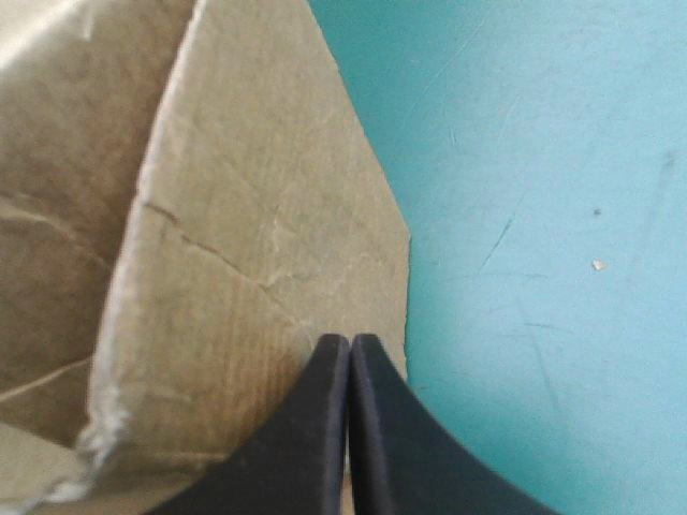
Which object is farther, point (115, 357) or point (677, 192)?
point (677, 192)

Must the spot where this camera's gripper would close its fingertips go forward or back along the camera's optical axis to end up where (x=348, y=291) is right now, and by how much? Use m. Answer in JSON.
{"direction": "forward", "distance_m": 0.038}

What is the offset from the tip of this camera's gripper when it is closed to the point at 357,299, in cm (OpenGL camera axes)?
(0.4, 1.1, -4.6)

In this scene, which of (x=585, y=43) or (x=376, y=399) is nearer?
(x=376, y=399)

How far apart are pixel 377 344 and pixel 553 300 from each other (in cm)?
14.5

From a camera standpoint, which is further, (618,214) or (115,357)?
(618,214)

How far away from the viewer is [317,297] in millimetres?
137

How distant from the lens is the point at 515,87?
0.868ft

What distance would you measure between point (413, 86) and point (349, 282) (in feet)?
0.52

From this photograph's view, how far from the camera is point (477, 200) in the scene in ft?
0.83

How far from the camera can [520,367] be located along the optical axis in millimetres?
226

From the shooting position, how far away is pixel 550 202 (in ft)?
0.80

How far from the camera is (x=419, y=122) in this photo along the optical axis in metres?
0.28

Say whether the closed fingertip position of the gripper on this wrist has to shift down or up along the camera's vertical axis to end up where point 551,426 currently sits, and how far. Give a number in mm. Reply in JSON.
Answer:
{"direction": "down", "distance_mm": 46}

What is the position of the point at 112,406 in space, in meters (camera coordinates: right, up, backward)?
(-0.032, -0.024, -0.073)

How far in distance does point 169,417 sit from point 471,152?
0.21m

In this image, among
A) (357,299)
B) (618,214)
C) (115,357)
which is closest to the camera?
(115,357)

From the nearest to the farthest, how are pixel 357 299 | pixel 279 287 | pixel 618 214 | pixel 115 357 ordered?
pixel 115 357 < pixel 279 287 < pixel 357 299 < pixel 618 214

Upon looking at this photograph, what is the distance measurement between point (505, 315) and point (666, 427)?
71mm

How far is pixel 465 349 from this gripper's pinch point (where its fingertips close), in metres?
0.12

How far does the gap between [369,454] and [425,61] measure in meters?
0.25

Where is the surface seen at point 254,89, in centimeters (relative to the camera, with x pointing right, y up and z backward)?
(-1.7, 2.8, -10.6)

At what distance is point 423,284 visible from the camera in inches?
9.79

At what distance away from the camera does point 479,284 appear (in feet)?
0.79

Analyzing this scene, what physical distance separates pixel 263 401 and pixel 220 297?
0.03 m

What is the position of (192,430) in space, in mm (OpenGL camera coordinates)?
(-25, -33, -88)

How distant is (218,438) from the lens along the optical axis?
0.308ft
